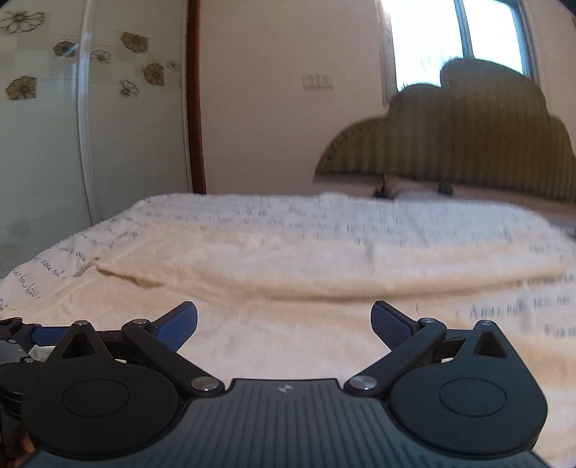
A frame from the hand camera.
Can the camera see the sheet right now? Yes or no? yes
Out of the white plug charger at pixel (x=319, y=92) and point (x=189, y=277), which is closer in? not in view
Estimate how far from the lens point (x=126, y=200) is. about 112.3 cm
